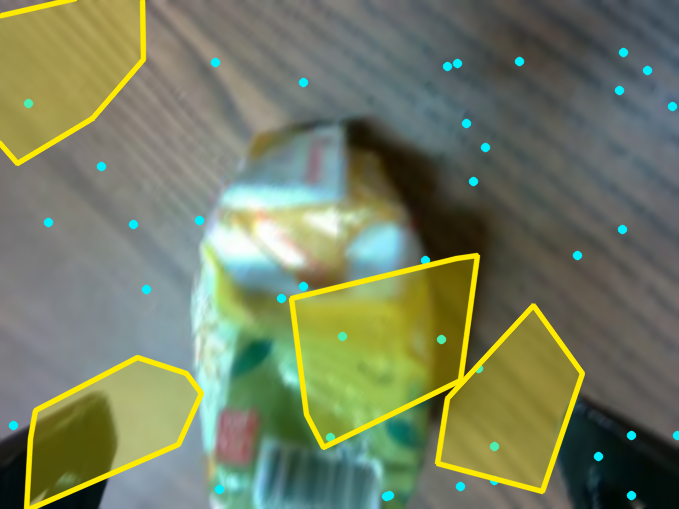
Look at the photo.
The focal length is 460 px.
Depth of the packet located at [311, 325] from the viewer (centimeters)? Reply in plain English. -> Estimated at 11.2 centimetres.
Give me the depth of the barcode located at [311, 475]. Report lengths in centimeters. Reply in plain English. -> That's 11.8 centimetres.
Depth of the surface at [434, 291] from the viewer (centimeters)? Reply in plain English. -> Estimated at 14.8 centimetres.
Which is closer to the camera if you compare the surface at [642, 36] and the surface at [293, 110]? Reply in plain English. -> The surface at [642, 36] is nearer the lens.
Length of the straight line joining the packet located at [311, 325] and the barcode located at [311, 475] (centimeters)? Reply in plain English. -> roughly 4.0 centimetres
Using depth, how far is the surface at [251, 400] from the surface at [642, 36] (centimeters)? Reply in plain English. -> Roughly 13.1 centimetres in a straight line.
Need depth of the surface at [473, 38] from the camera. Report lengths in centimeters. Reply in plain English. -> 12.1 centimetres, roughly.
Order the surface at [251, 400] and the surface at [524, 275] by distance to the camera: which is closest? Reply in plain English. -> The surface at [251, 400] is the nearer one.
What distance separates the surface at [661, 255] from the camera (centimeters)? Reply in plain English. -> I'd say 12.5 centimetres.
